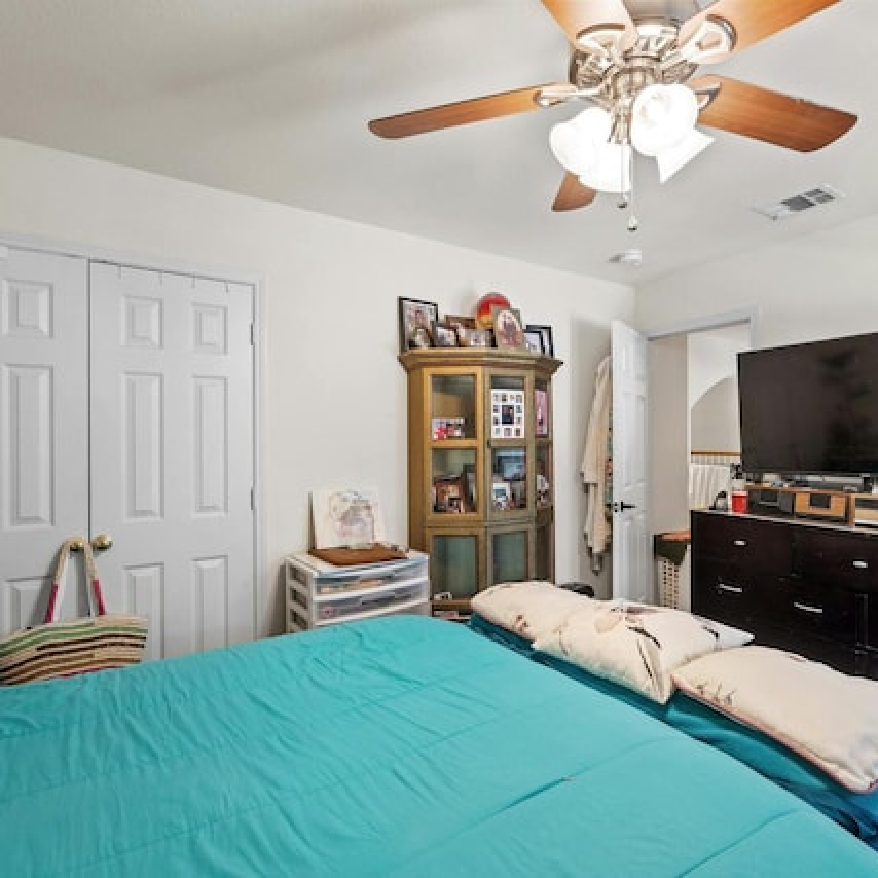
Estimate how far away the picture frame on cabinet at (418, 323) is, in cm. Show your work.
Endpoints: (406, 297), (406, 350)
True span ≈ 29.5 cm
Span in the image = 350 - 297 = 53 px
Focal length ≈ 560 px
Distance from the camera = focal length * true span / span in the image = 560 * 29.5 / 53 = 311.7 cm
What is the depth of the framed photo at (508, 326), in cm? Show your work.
Endpoints: (508, 307), (509, 350)
True span ≈ 24.8 cm
Span in the image = sqrt((509 - 508)^2 + (350 - 307)^2) = 43 px
Distance from the camera = focal length * true span / span in the image = 560 * 24.8 / 43 = 323.0 cm
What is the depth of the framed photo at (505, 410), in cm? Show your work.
Endpoints: (507, 388), (507, 438)
True span ≈ 28.3 cm
Span in the image = 438 - 388 = 50 px
Distance from the camera = focal length * true span / span in the image = 560 * 28.3 / 50 = 317.0 cm
